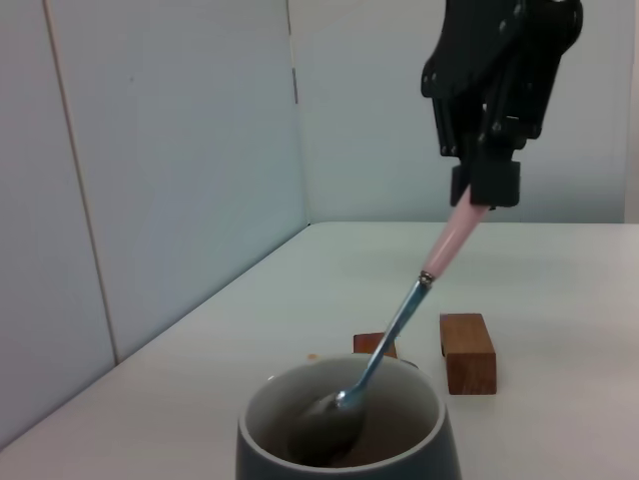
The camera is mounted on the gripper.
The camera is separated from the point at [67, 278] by 43.0 cm.
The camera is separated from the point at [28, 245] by 39.9 cm.
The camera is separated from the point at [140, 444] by 37.3 cm.
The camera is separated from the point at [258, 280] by 62.8 cm.
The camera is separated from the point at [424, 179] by 77.1 cm.
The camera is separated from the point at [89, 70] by 44.5 cm.
